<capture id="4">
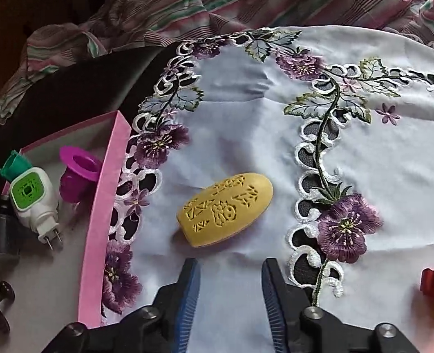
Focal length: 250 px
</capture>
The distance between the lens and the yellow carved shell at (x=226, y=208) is 17.0 cm.
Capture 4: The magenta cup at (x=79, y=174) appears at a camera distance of 19.6 cm.
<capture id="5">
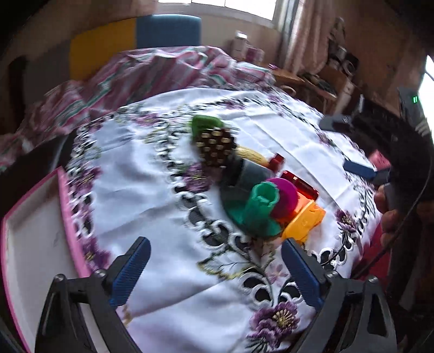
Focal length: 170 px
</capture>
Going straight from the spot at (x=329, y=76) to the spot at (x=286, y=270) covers 214.1 cm.
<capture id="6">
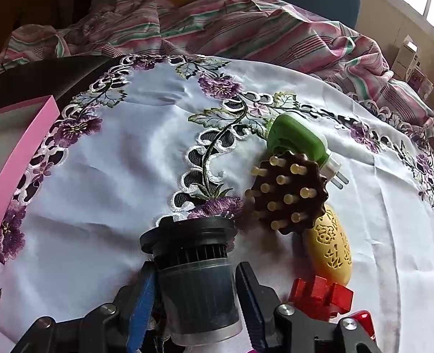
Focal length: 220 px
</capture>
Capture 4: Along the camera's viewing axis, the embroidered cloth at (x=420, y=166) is 18.3 cm out.
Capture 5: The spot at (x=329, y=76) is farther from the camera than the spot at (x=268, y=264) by 105.9 cm.
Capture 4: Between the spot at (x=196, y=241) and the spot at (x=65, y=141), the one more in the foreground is the spot at (x=196, y=241).
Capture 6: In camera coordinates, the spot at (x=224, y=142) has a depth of 23.1 cm.
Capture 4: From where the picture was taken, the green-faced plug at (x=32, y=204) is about 19.5 cm away.
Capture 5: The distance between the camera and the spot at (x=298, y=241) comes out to 17.6 cm.
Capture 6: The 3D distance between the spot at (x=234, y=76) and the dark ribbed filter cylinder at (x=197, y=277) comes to 31.2 cm.
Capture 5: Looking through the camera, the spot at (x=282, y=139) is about 35.1 cm away.
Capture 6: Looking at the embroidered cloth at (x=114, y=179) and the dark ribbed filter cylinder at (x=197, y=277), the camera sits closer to the dark ribbed filter cylinder.
